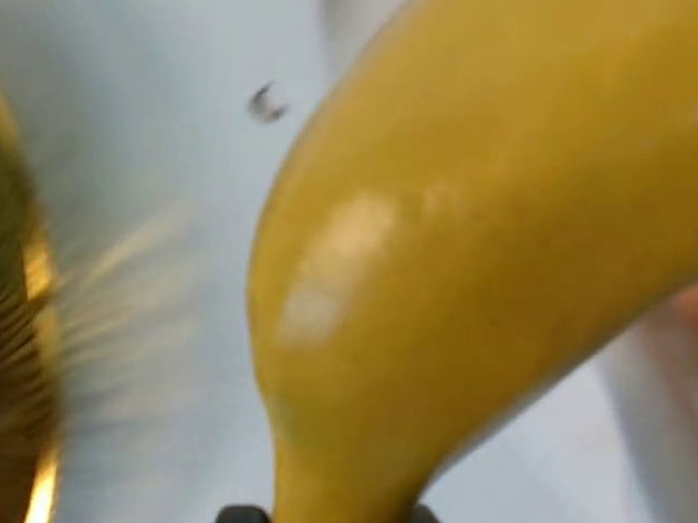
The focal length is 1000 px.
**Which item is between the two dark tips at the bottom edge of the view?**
The narrow end of the banana is between the two dark tips.

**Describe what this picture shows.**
A close-up of a yellow banana fills much of the view over a pale surface, with a shiny gold-coloured object at the left edge.

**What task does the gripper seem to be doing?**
It seems to be picking up or moving a banana.

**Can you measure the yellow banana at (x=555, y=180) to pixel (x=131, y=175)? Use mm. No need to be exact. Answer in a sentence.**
It's about 203 mm.

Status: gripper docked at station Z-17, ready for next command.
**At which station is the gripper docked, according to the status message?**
The gripper is docked at station Z-17.

